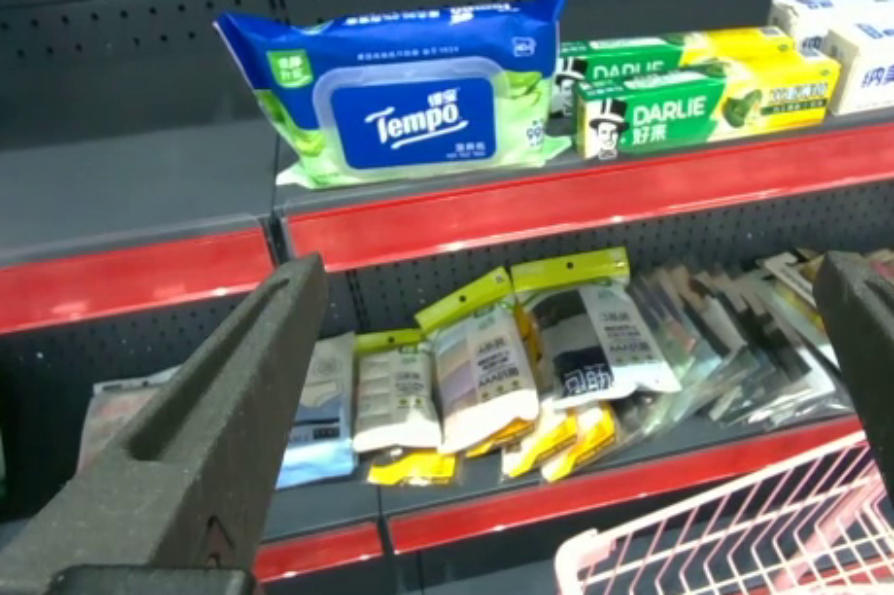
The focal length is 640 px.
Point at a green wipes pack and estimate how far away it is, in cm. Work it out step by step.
Pixel: (401, 94)
Opposite edges: (258, 101), (551, 74)
Apparent span = √((551 - 258)² + (101 - 74)²) = 294 px
Actual span ≈ 17.8 cm
Distance from the camera = focal length · actual span / apparent span = 640 · 17.8 / 294 = 38.7 cm
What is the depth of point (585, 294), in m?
0.856
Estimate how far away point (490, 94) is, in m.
0.391
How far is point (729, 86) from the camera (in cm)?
43.5
